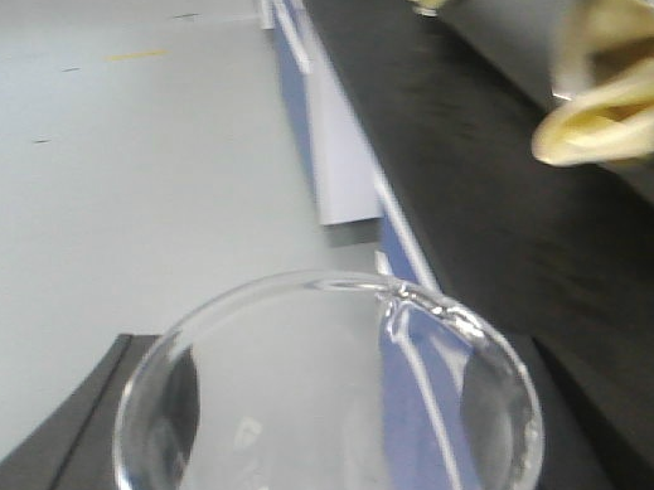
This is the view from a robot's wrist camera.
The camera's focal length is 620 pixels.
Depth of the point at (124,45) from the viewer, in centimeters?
284.6 centimeters
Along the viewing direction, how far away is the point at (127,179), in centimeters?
198.4 centimeters
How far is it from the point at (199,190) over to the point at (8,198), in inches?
23.4 inches
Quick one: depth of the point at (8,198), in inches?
76.4 inches
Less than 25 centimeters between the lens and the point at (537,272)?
No
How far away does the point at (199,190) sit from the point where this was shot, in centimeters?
191.4 centimeters
